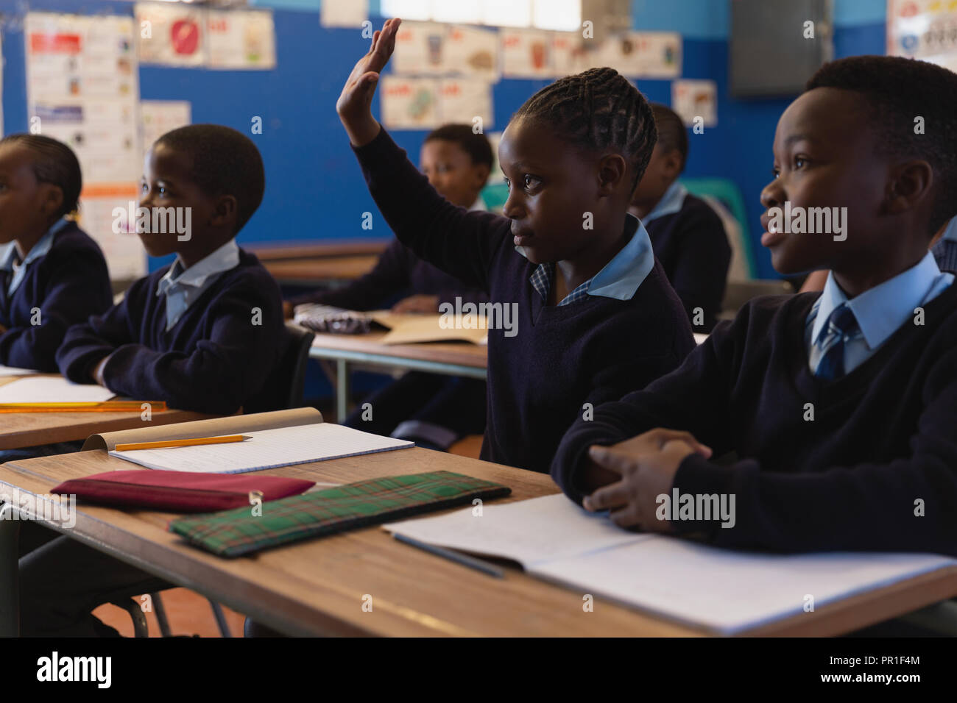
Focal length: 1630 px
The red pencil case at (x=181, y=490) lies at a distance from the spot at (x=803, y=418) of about two feet.
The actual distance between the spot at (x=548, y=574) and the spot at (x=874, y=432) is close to one foot.
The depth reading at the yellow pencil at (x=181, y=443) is five feet.
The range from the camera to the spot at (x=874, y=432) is four feet.
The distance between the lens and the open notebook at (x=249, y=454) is five feet.
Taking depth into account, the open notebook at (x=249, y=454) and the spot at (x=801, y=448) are two feet apart.
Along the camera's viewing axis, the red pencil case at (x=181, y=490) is five feet out.
